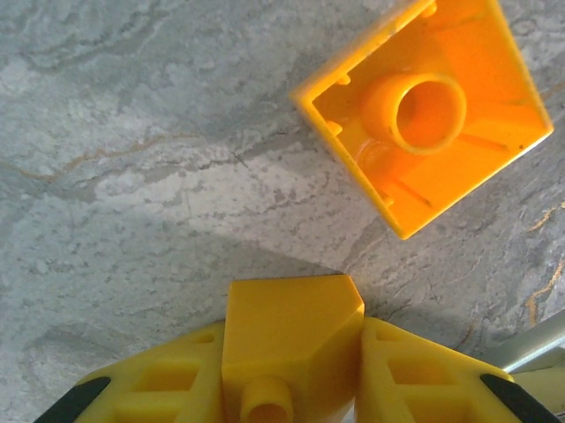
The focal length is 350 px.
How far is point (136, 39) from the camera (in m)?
0.067
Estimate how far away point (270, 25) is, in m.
0.069
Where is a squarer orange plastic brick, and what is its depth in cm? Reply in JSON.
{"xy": [428, 105], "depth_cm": 6.2}
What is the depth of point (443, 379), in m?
0.063
